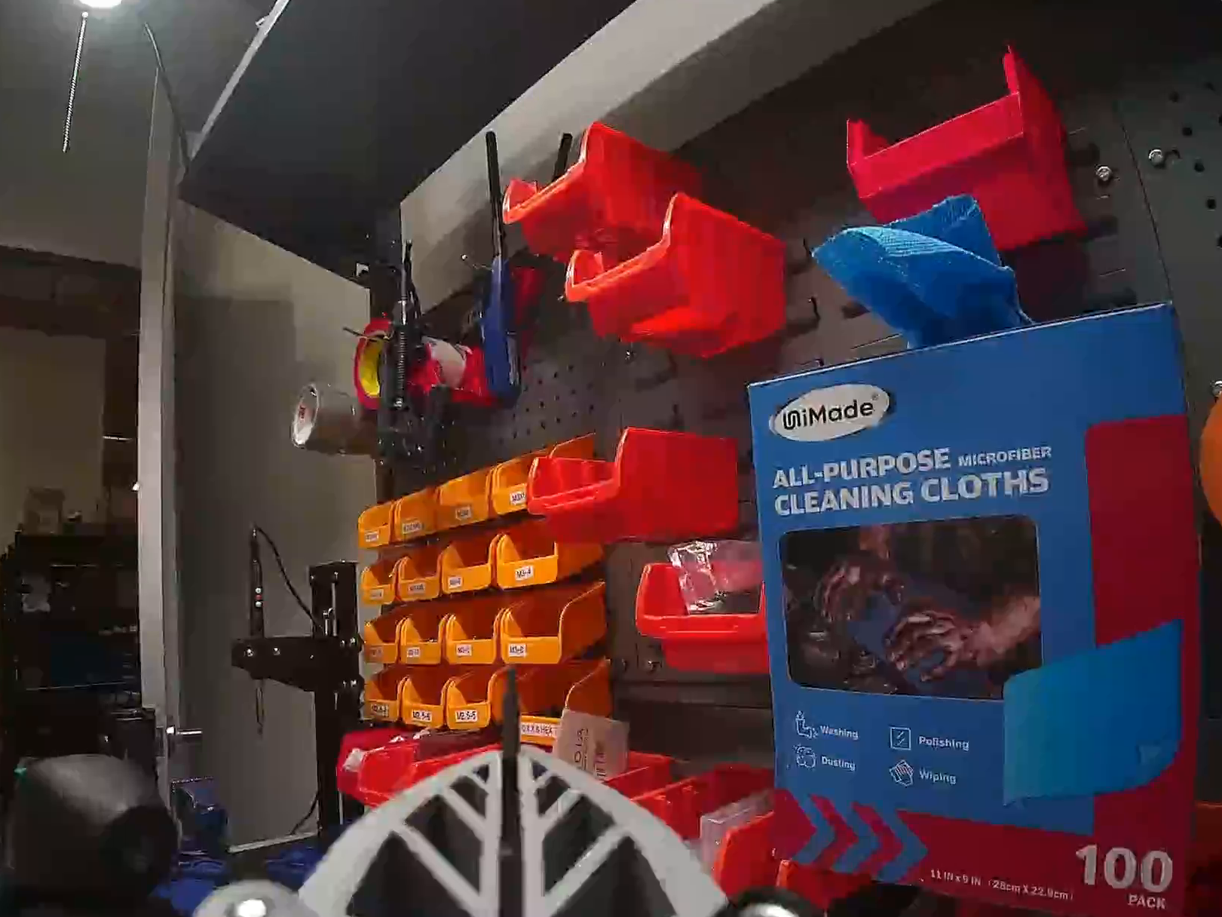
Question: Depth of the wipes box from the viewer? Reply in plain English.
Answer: In this image, the depth of the wipes box is roughly 11 in.

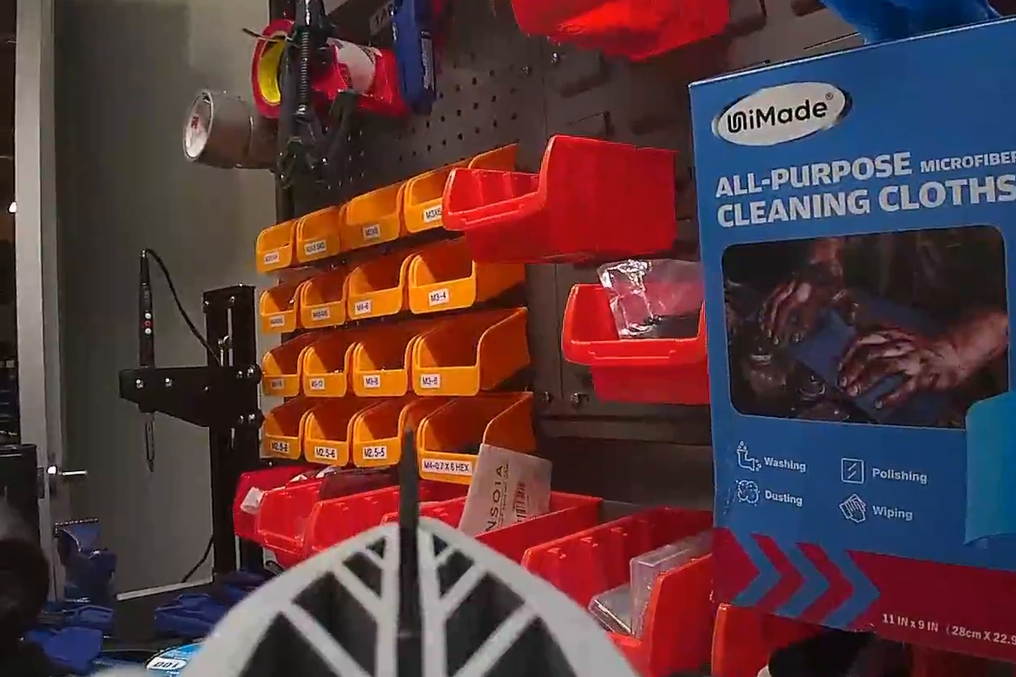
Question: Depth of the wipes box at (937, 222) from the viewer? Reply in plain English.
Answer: In this image, the depth of the wipes box at (937, 222) is roughly 11 in.

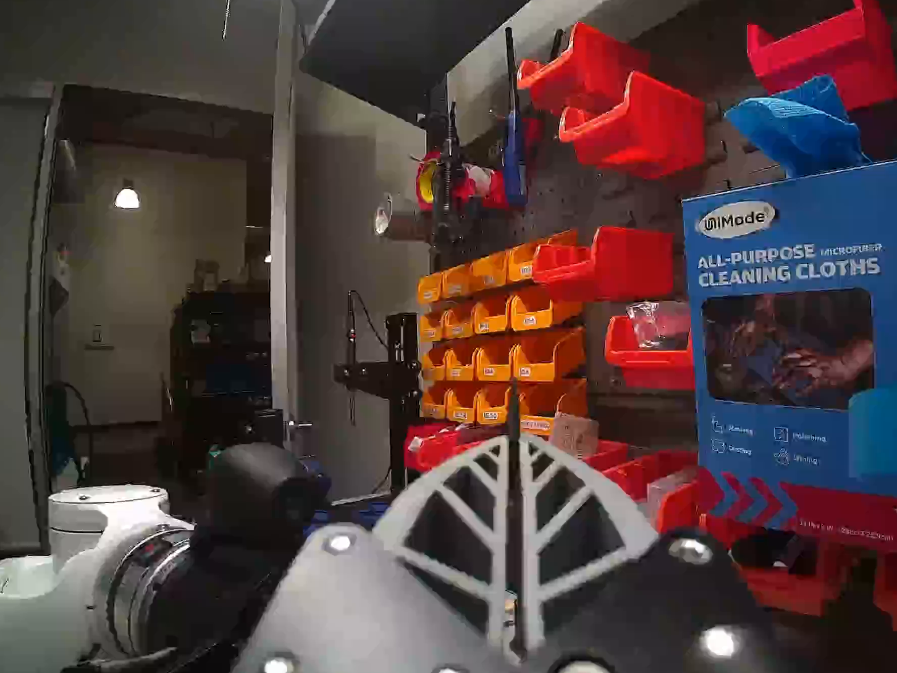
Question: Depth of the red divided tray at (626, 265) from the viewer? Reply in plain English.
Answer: In this image, the depth of the red divided tray at (626, 265) is roughly 22 in.

